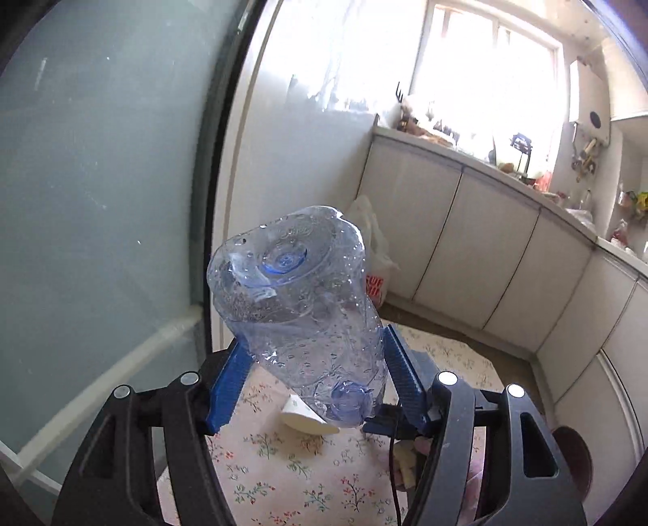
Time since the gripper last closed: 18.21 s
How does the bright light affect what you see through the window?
The window is overexposed, so the view outside is washed out to white.
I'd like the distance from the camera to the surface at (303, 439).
I'd estimate 30.9 cm.
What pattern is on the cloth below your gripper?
It has small floral sprigs in red, blue and green on a pale background.
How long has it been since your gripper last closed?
18.21 seconds
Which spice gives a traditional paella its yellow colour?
Saffron
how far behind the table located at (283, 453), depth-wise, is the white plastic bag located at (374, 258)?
It's 64.6 cm farther away.
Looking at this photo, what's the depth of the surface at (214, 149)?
It's 17.8 cm away.
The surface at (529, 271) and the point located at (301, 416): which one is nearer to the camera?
The point located at (301, 416) is closest.
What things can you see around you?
I can see a clear crushed plastic bottle in my gripper, a floral cloth, white cabinets, a countertop with items on it, a plastic bag, a window and a wall-mounted white unit with pipes.
